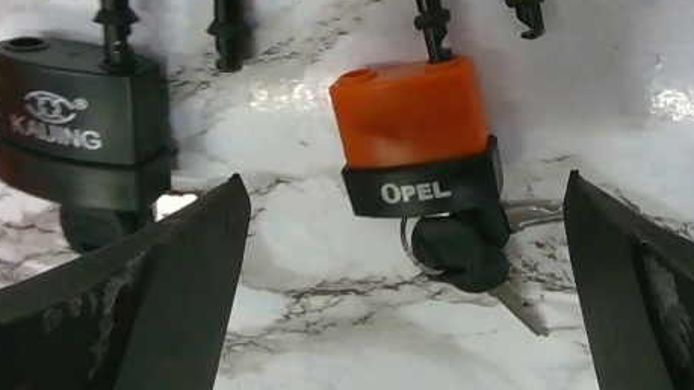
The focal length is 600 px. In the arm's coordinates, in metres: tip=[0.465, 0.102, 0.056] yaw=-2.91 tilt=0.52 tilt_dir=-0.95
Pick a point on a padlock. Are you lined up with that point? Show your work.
Padlock: at (83, 136)
Where the gripper would land: (422, 160)
Error right in the picture ≈ -0.108 m
Error up in the picture ≈ 0.000 m
Picture right, in the arm's axes = (cos(yaw), sin(yaw)) = (cos(-2.91), sin(-2.91)) = (-0.973, -0.230)
Picture up, in the arm's axes = (-sin(yaw), cos(yaw)) = (0.230, -0.973)
Move = error right * picture right + error up * picture up = -0.108 * (-0.973, -0.230) + 0.000 * (0.230, -0.973) = (0.105, 0.025) m
Target = tip + move = (0.465, 0.102) + (0.105, 0.025) = (0.570, 0.127) m
Length of the move = sqrt(0.105^2 + 0.025^2) = 0.108 m
Lined up (within 0.02 m)? 0.108 >= 0.02, so no
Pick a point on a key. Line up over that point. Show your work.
Key: at (449, 248)
Where the gripper would land: (422, 160)
Error right in the picture ≈ 0.007 m
Error up in the picture ≈ -0.033 m
Picture right, in the arm's axes = (cos(yaw), sin(yaw)) = (cos(-2.91), sin(-2.91)) = (-0.973, -0.230)
Picture up, in the arm's axes = (-sin(yaw), cos(yaw)) = (0.230, -0.973)
Move = error right * picture right + error up * picture up = 0.007 * (-0.973, -0.230) + (-0.033) * (0.230, -0.973) = (-0.014, 0.030) m
Target = tip + move = (0.465, 0.102) + (-0.014, 0.030) = (0.451, 0.132) m
Length of the move = sqrt((-0.014)^2 + 0.030^2) = 0.033 m
Lined up already (within 0.02 m)? 0.033 >= 0.02, so no
